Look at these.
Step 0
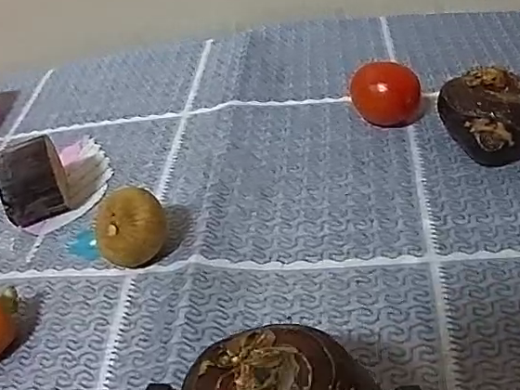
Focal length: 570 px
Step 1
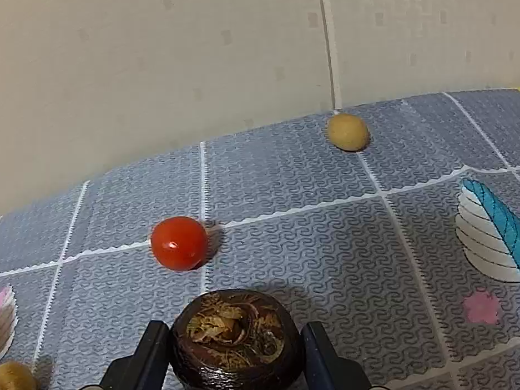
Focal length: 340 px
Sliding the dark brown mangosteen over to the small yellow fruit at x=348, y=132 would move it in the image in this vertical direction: up.
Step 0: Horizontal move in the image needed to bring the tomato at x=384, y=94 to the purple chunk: left.
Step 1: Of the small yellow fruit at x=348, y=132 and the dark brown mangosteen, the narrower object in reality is the small yellow fruit.
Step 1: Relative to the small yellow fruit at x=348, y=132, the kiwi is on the left in the image.
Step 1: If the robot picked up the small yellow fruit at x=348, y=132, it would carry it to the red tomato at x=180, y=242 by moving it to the left in the frame.
